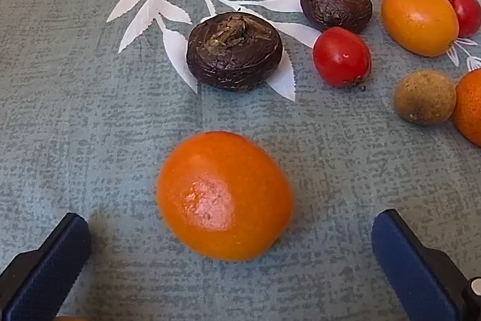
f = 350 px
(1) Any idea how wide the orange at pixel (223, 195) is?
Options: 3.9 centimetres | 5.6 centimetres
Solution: 3.9 centimetres
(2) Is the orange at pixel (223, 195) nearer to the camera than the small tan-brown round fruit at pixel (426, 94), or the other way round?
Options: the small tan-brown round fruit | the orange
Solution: the orange
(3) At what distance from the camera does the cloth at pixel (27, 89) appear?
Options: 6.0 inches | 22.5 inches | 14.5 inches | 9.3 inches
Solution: 6.0 inches
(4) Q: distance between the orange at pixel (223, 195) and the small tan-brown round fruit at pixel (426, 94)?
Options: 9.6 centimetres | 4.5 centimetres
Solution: 9.6 centimetres
